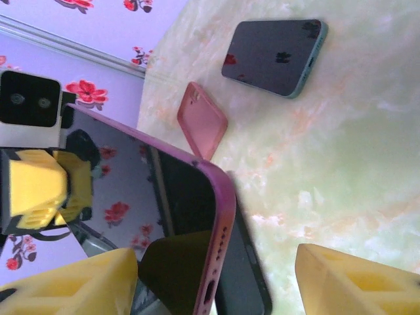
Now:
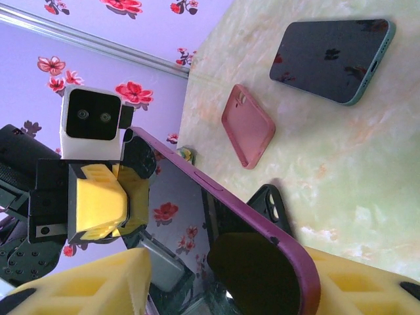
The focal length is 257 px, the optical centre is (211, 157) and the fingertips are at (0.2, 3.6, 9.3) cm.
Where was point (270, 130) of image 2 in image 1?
[222, 125]
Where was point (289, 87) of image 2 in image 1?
[239, 83]
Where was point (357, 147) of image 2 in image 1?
[299, 136]
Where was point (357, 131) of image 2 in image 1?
[299, 121]
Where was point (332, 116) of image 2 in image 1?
[277, 109]
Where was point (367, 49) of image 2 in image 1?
[304, 47]
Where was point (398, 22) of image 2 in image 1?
[330, 23]
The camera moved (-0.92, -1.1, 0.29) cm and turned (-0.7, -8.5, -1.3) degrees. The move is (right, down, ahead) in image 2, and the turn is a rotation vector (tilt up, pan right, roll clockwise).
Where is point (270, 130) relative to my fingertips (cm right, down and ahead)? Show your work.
Match in image 1: (222, 125)
Lens distortion: small
With the camera's turn undone = (222, 125) rotated by (0.7, 8.5, 1.3) degrees = (262, 122)
Disparity in x = 262 - 270 = -8 px, too small to triangulate
Estimated depth ≈ 31.7 cm
Right of the camera = (x - centre x) * depth / focal length = (270 - 211) * 31.7 / 257 = 7.3 cm
Down from the camera = (y - centre y) * depth / focal length = (130 - 157) * 31.7 / 257 = -3.3 cm
Offset = (right, down, depth) - fingertips = (7.3, -3.3, 31.7) - (0.2, 3.6, 9.3) = (7.1, -6.9, 22.4) cm
Is that point where the fingertips would close? no
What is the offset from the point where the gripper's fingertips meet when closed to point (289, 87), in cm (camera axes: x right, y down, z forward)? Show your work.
Match in image 1: (239, 83)
Lens distortion: small
With the camera's turn undone = (239, 83) rotated by (0.7, 8.5, 1.3) degrees = (280, 79)
Disparity in x = 280 - 289 = -9 px, too small to triangulate
Estimated depth ≈ 30.9 cm
Right of the camera = (x - centre x) * depth / focal length = (289 - 211) * 30.9 / 257 = 9.4 cm
Down from the camera = (y - centre y) * depth / focal length = (87 - 157) * 30.9 / 257 = -8.4 cm
Offset = (right, down, depth) - fingertips = (9.4, -8.4, 30.9) - (0.2, 3.6, 9.3) = (9.2, -12.0, 21.6) cm
Is that point where the fingertips would close? no
